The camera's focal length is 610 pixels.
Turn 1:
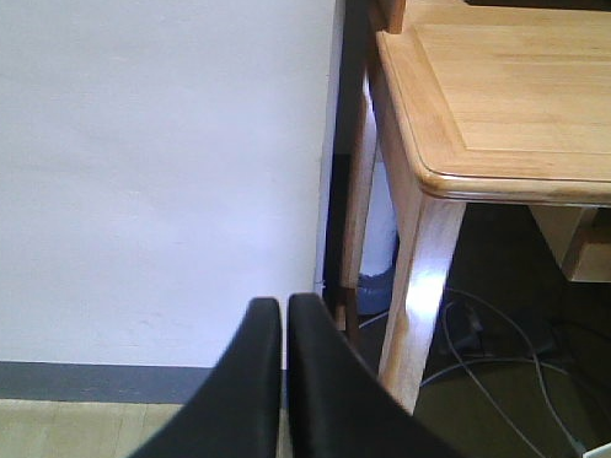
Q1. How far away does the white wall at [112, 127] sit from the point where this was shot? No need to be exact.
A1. Close to 793 mm.

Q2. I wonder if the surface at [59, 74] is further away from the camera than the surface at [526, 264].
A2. no

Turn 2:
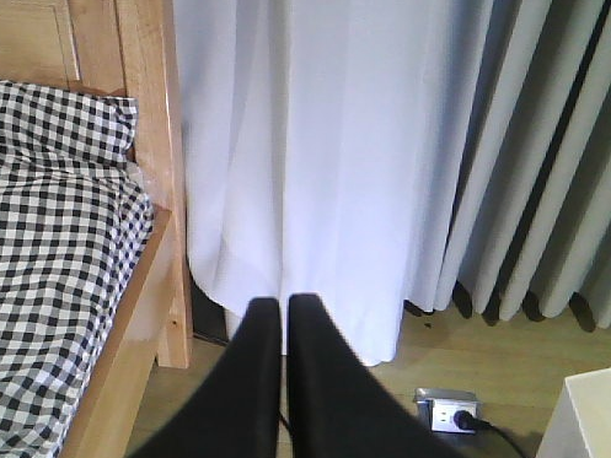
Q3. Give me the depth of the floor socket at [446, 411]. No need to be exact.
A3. The camera is 1213 mm from the floor socket at [446, 411].

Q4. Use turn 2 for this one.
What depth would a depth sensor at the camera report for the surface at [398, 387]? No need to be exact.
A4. Somewhere near 1285 mm.

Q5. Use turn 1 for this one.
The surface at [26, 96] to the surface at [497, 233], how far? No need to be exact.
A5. I get 1244 mm.

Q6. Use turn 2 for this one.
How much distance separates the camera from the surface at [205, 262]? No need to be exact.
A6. 1103 mm or so.

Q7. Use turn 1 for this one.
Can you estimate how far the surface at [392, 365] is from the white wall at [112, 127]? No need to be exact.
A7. I'd say 463 mm.

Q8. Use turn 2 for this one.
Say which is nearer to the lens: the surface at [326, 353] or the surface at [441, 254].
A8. Pretty sure it's the surface at [326, 353].

